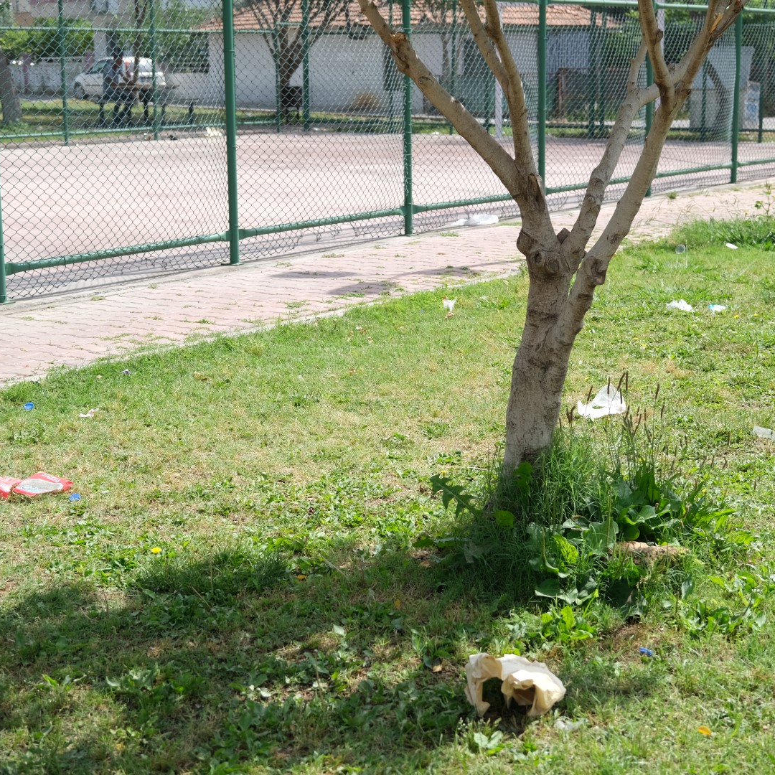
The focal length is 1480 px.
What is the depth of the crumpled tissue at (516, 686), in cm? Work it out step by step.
Opposite edges: (465, 689), (565, 689)
Actual size ≈ 21.2 cm
Apparent size = 565 − 465 = 100 px
Depth = focal length × actual size ÷ apparent size = 1480 × 21.2 ÷ 100 = 313.8 cm
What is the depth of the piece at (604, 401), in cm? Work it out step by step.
Opposite edges: (579, 415), (619, 390)
Actual size ≈ 18.0 cm
Apparent size = √((619 − 579)² + (415 − 390)²) = 47 px
Depth = focal length × actual size ÷ apparent size = 1480 × 18.0 ÷ 47 = 566.8 cm
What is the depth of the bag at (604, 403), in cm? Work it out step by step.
Opposite edges: (580, 415), (619, 391)
Actual size ≈ 17.7 cm
Apparent size = √((619 − 580)² + (415 − 391)²) = 46 px
Depth = focal length × actual size ÷ apparent size = 1480 × 17.7 ÷ 46 = 569.5 cm
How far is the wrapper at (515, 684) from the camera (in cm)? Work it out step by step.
Opposite edges: (465, 687), (565, 689)
Actual size ≈ 21.1 cm
Apparent size = √((565 − 465)² + (689 − 687)²) = 100 px
Depth = focal length × actual size ÷ apparent size = 1480 × 21.1 ÷ 100 = 312.3 cm
